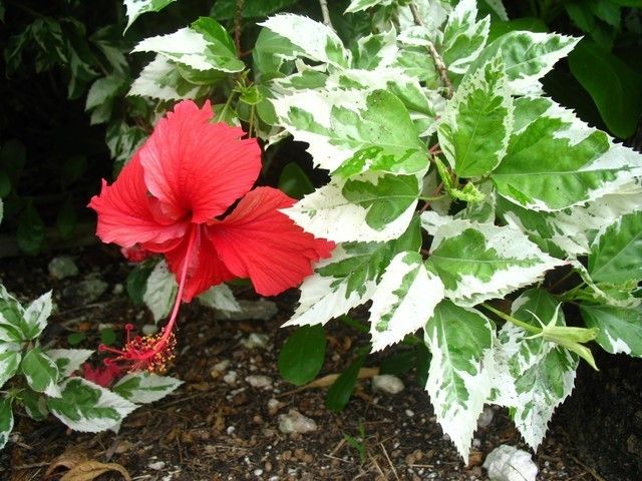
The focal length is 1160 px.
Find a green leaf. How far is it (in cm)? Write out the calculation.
Pixel: (533, 367)
Endpoints: (533, 291), (533, 447)
Size in pixels = 447 - 291 = 156 px
True size ≈ 8.6 cm
Distance = focal length * true size / size in pixels = 1160 * 8.6 / 156 = 63.9 cm
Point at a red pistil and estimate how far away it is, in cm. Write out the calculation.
Pixel: (155, 343)
Endpoints: (131, 371), (197, 228)
Size in pixels = sqrt((197 - 131)^2 + (371 - 228)^2) = 157 px
True size ≈ 8.2 cm
Distance = focal length * true size / size in pixels = 1160 * 8.2 / 157 = 60.6 cm
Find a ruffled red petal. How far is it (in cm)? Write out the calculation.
Pixel: (266, 243)
Endpoints: (227, 216), (311, 273)
Size in pixels = sqrt((311 - 227)^2 + (273 - 216)^2) = 102 px
True size ≈ 5.2 cm
Distance = focal length * true size / size in pixels = 1160 * 5.2 / 102 = 59.1 cm
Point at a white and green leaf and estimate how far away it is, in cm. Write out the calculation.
Pixel: (459, 369)
Endpoints: (457, 307), (465, 459)
Size in pixels = sqrt((465 - 457)^2 + (459 - 307)^2) = 152 px
True size ≈ 7.4 cm
Distance = focal length * true size / size in pixels = 1160 * 7.4 / 152 = 56.5 cm
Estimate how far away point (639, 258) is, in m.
0.631
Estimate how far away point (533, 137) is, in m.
0.556
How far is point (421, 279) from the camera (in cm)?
55.5
